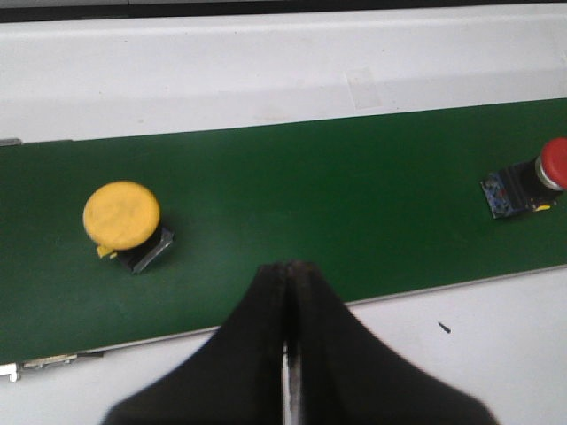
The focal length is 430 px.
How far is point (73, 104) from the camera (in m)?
0.393
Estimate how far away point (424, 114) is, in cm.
37.0
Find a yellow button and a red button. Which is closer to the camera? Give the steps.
Yellow button: at (120, 214), depth ≈ 24.4 cm
Red button: at (554, 152), depth ≈ 29.5 cm
Comparison: 24.4 < 29.5
Closer: yellow button
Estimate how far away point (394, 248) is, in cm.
32.7
